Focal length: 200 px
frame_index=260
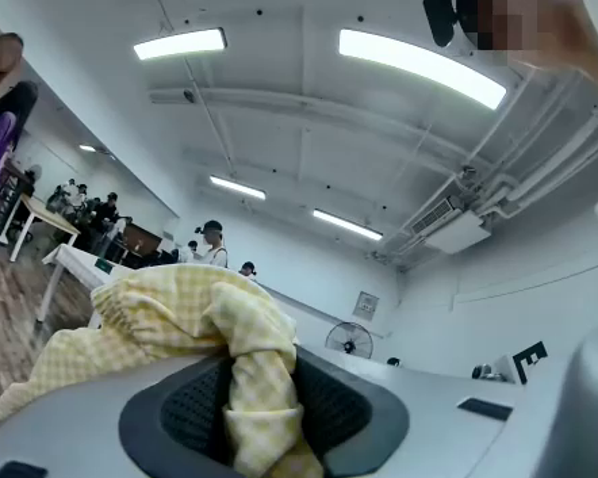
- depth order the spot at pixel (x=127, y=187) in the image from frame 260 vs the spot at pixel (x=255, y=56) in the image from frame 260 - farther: the spot at pixel (x=127, y=187) in the image from frame 260
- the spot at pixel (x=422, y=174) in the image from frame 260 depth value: 11 feet
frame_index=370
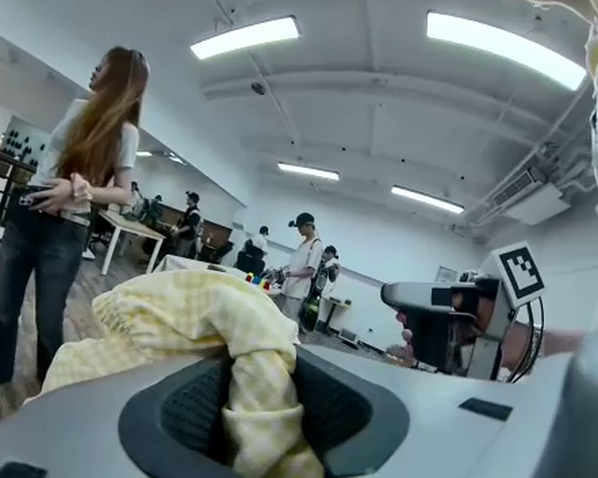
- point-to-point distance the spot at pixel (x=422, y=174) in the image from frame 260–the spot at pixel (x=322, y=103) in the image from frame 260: 7 feet
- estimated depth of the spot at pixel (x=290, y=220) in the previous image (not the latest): 19 feet
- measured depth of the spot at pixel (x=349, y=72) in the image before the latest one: 8 feet
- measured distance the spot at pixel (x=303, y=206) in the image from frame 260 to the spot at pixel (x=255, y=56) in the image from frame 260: 12 feet
